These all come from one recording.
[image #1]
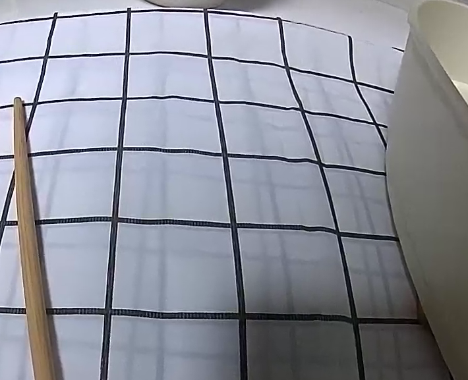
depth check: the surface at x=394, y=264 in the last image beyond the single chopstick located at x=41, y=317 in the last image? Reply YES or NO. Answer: YES.
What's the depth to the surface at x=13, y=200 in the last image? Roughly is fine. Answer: 0.16 metres.
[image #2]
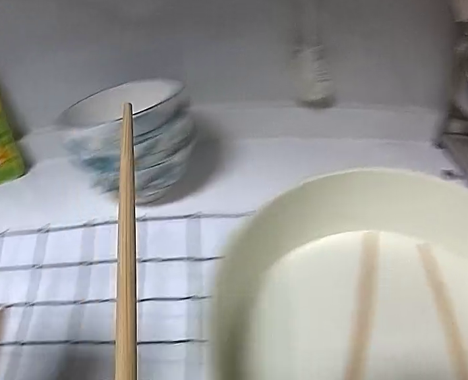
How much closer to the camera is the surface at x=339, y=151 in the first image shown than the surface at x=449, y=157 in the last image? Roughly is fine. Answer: 0.28 metres.
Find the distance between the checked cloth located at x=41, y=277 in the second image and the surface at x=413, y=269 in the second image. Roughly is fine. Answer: 0.32 metres.
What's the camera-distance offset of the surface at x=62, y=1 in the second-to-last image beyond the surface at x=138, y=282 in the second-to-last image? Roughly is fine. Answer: 0.15 metres.
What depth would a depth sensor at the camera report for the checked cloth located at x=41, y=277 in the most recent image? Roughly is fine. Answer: 0.32 metres.
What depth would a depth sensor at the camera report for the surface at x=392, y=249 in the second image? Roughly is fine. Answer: 0.32 metres.
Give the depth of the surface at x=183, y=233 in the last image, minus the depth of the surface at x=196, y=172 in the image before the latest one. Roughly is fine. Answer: 0.17 metres.
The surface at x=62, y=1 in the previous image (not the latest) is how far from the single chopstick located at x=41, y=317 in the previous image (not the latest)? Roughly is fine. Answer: 0.27 metres.
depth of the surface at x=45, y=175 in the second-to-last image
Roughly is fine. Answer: 0.17 metres.
